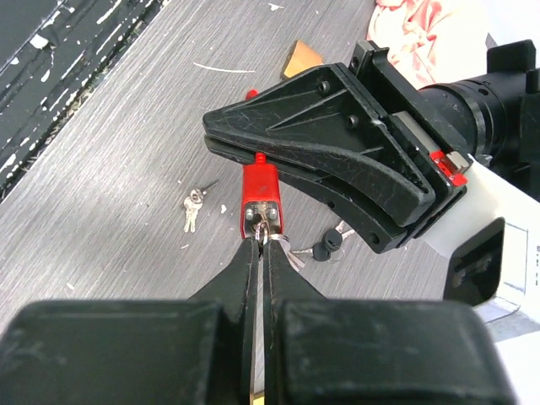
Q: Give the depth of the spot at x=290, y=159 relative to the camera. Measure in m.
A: 0.178 meters.
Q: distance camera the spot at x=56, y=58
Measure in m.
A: 0.337 meters.
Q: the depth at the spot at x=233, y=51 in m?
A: 0.419 meters.
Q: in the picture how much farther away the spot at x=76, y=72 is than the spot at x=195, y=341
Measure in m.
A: 0.310 meters.
